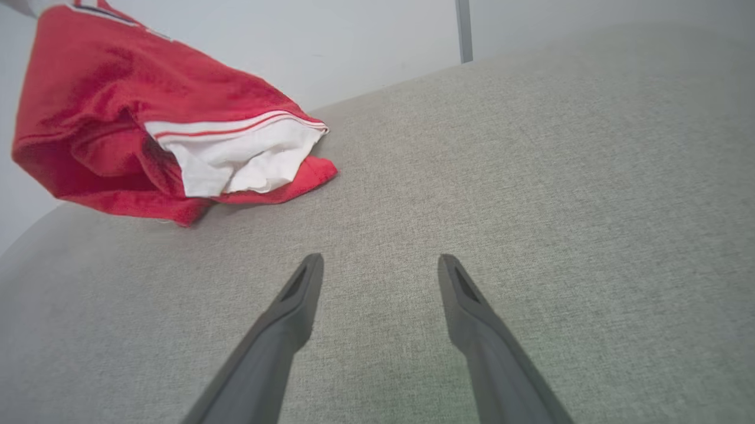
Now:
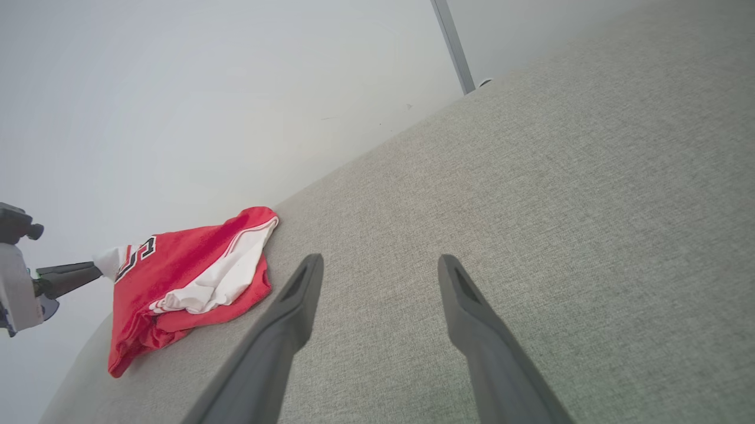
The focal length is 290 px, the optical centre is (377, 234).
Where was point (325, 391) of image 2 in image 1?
[276, 294]
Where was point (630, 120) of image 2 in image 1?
[597, 112]
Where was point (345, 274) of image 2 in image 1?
[313, 199]
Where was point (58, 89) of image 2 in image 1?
out of view
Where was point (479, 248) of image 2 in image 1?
[442, 194]
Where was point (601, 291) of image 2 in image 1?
[535, 241]
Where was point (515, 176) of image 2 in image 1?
[488, 140]
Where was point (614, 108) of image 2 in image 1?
[588, 99]
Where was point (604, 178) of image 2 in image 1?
[562, 154]
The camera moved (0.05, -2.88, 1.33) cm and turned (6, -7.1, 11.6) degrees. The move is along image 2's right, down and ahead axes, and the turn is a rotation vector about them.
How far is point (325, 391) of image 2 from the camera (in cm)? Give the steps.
Same point in image 1: (276, 294)
Lens distortion: small
Corrected for the turn = (276, 294) rotated by (-6, 7.1, -11.6) degrees = (329, 340)
Parallax in y = 340 − 391 = -51 px
Pixels from centre = 340 − 234 = 106 px
Depth = (focal length × move down − pixels from centre × move ahead) ÷ parallax = (290 × (-2.88) − 106 × 1.33) ÷ (-51) = (-835.2 − 140.98) ÷ (-51) = -976.18 ÷ (-51) = 19.1 cm
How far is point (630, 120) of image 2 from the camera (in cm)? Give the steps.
Same point in image 1: (597, 112)
Lens distortion: too large to triangulate
Depth ≈ 19.9 cm
